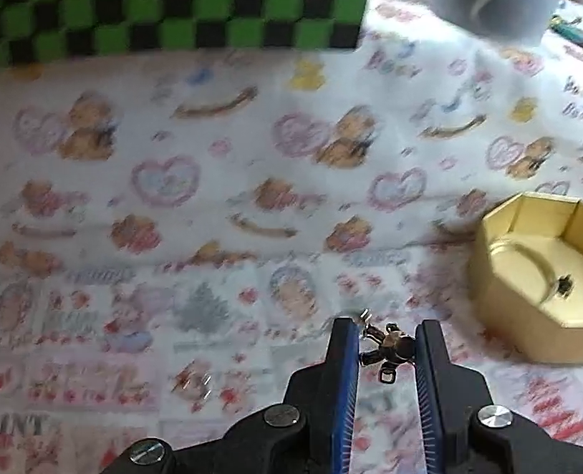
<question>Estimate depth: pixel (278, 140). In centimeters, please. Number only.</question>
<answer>21.3</answer>
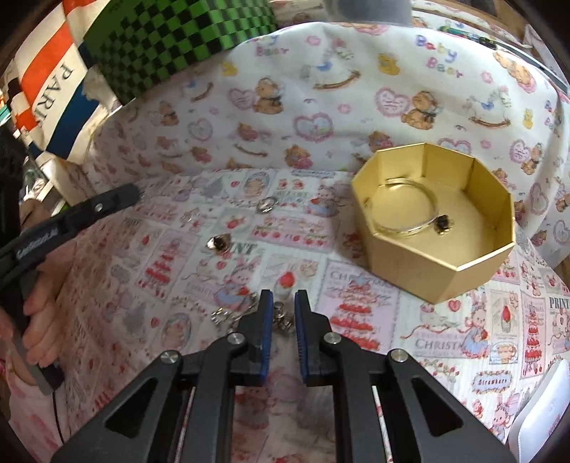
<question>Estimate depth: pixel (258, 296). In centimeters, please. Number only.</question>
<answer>14.5</answer>
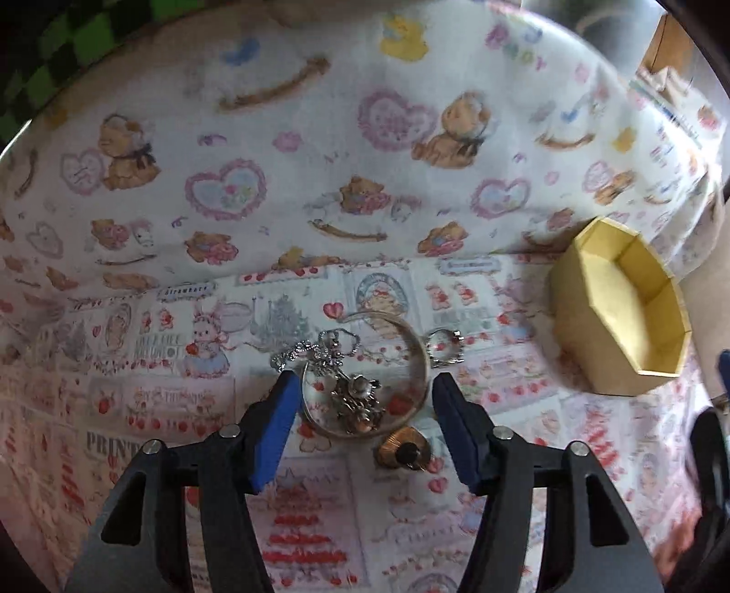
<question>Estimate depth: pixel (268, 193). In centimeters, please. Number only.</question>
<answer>10.7</answer>
